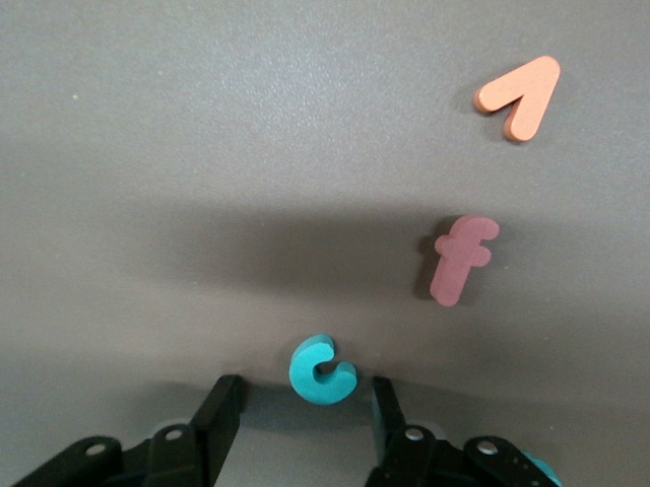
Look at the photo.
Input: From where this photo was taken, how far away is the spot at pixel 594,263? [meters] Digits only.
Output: 0.141
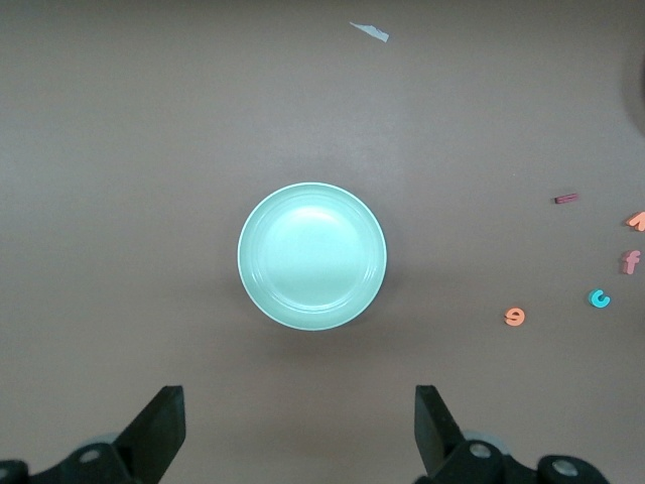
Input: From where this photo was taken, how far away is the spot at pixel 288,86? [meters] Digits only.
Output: 0.515
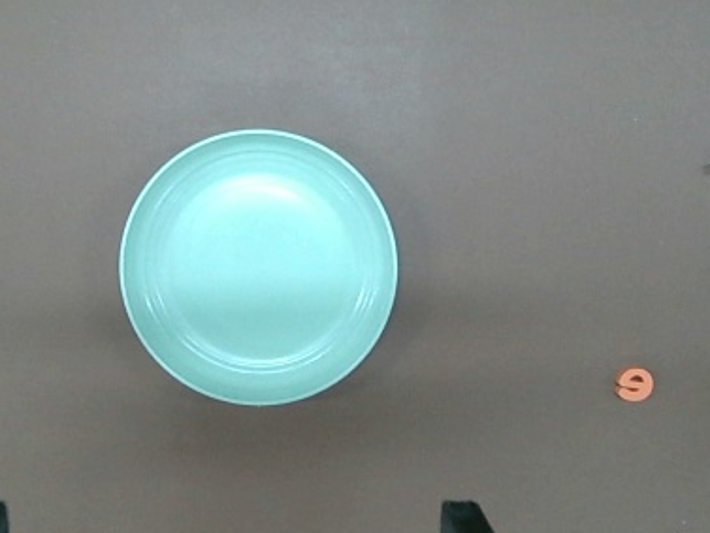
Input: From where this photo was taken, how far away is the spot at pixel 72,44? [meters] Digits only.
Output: 0.503
